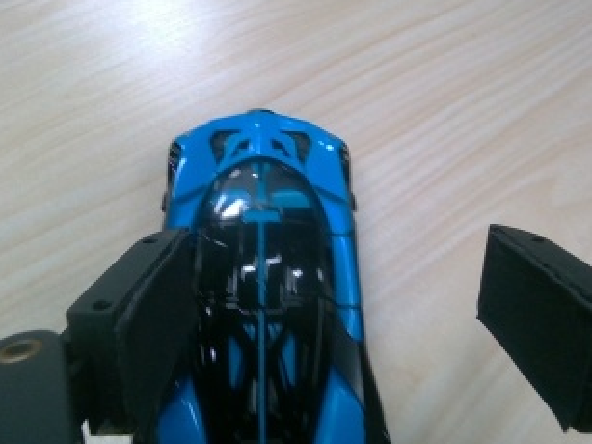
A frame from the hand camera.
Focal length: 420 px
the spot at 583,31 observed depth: 248 mm
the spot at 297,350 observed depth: 104 mm
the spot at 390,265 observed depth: 163 mm
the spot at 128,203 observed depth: 167 mm
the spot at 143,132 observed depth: 184 mm
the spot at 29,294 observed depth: 146 mm
